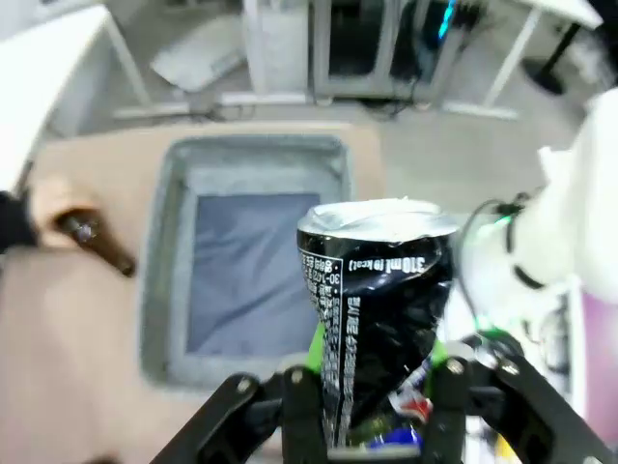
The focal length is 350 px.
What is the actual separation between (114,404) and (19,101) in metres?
0.705

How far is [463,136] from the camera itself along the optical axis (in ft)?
5.155

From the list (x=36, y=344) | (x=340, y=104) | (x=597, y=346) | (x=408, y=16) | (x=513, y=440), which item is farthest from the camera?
(x=340, y=104)

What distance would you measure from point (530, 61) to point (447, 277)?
2639 mm

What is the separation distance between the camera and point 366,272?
0.299ft

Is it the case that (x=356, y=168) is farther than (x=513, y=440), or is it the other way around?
(x=356, y=168)

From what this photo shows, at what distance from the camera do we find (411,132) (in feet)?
5.152

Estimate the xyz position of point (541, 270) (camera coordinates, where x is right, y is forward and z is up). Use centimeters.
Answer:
(29.0, 37.1, -4.1)

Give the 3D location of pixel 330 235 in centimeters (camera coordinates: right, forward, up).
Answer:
(0.6, 9.6, 0.1)

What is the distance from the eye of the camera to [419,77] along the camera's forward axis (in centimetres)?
147.8

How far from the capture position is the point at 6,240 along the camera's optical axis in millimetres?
393

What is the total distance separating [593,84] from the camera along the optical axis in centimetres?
182.0

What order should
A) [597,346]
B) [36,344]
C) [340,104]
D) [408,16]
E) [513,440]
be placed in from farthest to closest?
[340,104] → [408,16] → [597,346] → [36,344] → [513,440]

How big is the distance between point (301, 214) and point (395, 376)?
0.356 m

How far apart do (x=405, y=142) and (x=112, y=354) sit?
4.856ft

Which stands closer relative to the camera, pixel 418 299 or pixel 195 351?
pixel 418 299

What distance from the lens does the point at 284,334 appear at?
388mm

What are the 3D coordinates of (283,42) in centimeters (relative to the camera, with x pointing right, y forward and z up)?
(-11.4, 138.8, 86.4)

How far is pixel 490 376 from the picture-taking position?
9.5 centimetres

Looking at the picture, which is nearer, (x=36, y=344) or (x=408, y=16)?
(x=36, y=344)

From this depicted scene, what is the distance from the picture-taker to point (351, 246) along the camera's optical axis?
3.64 inches

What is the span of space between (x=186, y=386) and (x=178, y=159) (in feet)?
0.873

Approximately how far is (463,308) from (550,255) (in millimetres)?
213
